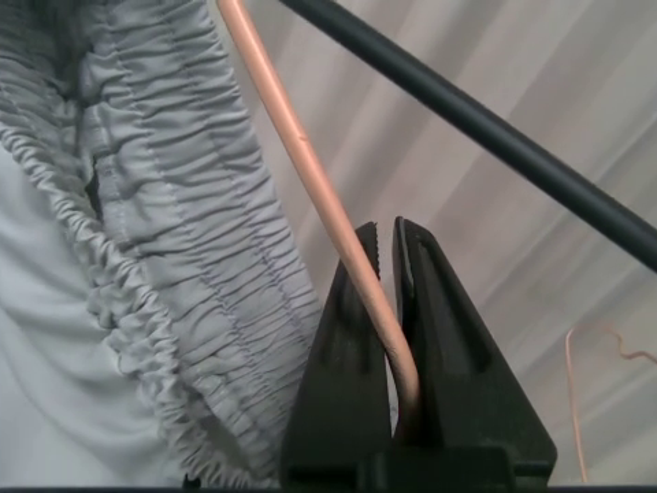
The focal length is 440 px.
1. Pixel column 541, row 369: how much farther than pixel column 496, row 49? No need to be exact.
About 18 centimeters
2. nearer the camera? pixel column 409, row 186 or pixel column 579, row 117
Pixel column 579, row 117
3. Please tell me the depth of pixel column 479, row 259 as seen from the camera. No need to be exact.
About 99 centimeters
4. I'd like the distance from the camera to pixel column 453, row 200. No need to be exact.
About 97 centimeters
